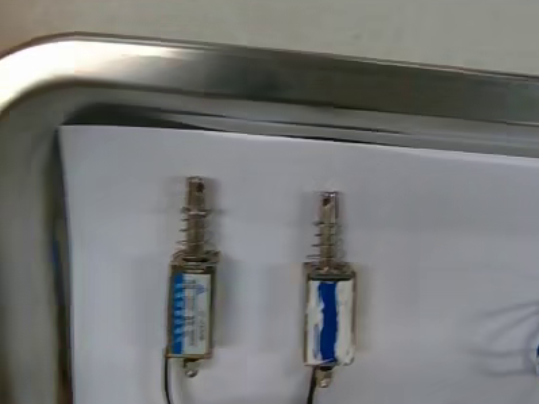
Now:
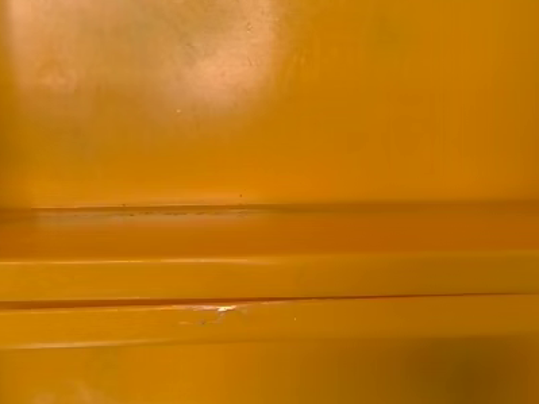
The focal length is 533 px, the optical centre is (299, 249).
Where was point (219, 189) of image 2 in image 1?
out of view
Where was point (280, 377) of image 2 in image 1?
out of view
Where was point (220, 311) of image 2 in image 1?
out of view
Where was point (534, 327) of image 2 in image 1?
out of view
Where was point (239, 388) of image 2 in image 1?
out of view
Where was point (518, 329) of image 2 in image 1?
out of view
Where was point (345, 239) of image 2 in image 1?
out of view
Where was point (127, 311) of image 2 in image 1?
out of view
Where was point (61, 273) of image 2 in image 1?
out of view
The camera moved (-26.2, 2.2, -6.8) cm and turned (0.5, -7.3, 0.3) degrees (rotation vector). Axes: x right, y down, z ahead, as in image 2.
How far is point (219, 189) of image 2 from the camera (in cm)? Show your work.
In image 1: out of view, so can't triangulate
Depth by eye: about 23.3 cm
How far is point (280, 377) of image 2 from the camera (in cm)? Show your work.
In image 1: out of view, so can't triangulate
Depth by eye: about 25.6 cm
